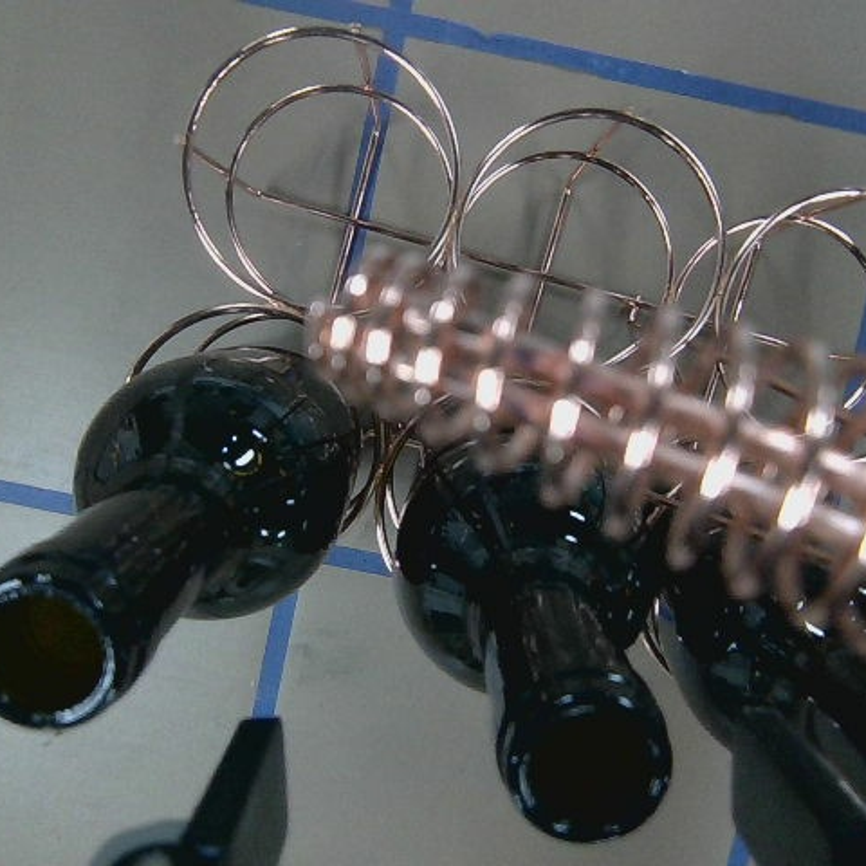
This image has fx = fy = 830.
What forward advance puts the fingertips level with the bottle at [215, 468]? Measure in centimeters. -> ~4.2 centimeters
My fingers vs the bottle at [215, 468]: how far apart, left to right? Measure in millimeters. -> left by 66 millimeters
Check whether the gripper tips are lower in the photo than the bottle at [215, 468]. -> yes
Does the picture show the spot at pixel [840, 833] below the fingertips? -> yes
